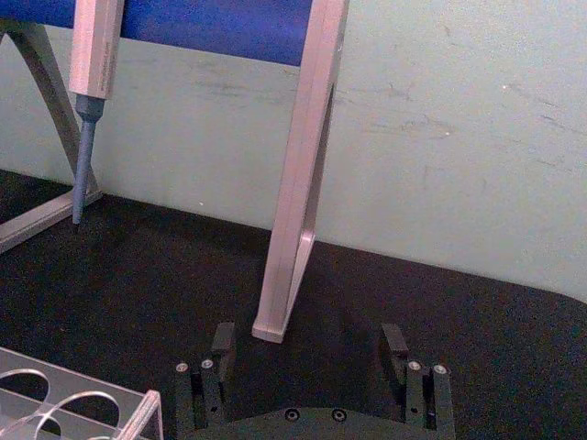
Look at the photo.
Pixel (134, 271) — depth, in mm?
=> 345
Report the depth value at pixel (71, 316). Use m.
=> 0.288
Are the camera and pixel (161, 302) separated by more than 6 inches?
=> yes
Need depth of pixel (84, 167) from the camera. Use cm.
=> 27.2
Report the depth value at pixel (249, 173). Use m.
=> 0.432
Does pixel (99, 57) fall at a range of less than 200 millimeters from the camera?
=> no
